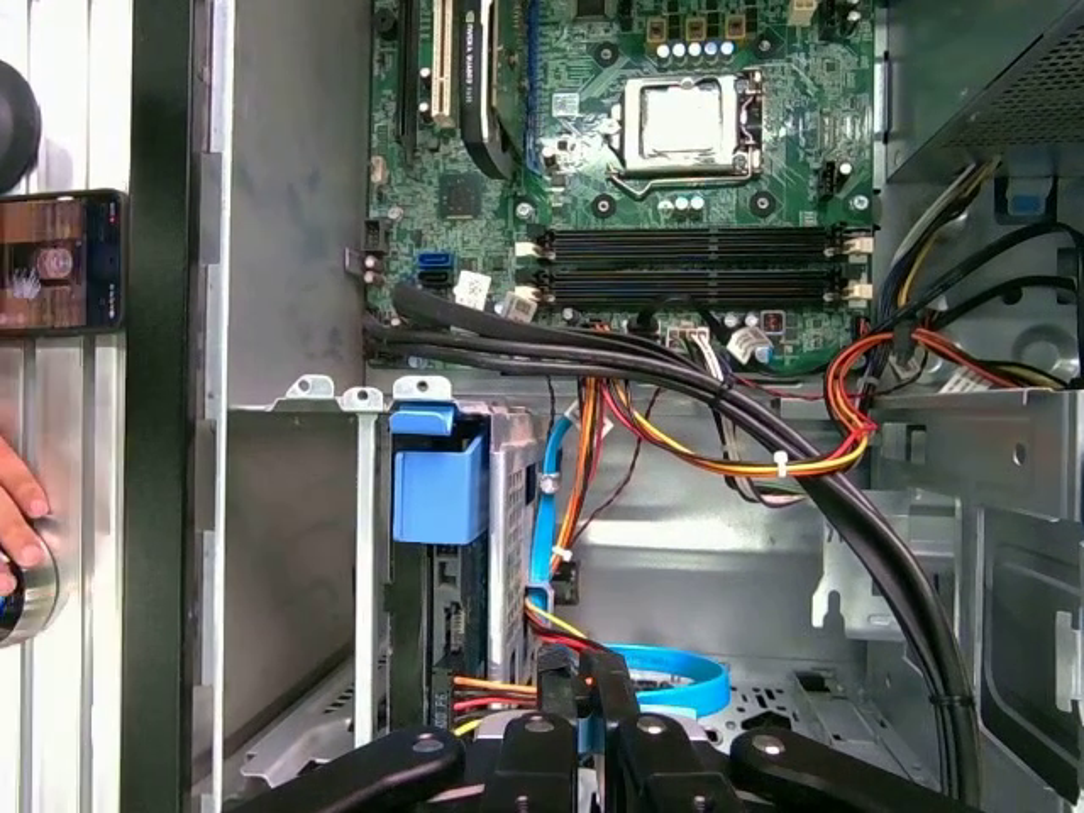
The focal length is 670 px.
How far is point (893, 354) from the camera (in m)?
0.30
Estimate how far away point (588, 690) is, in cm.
14.4
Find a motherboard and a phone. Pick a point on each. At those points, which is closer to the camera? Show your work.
Motherboard: pixel (649, 168), depth ≈ 32.0 cm
Phone: pixel (61, 237), depth ≈ 37.2 cm
Depths: 32.0 < 37.2
Closer to the camera: motherboard
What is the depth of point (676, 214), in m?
0.32
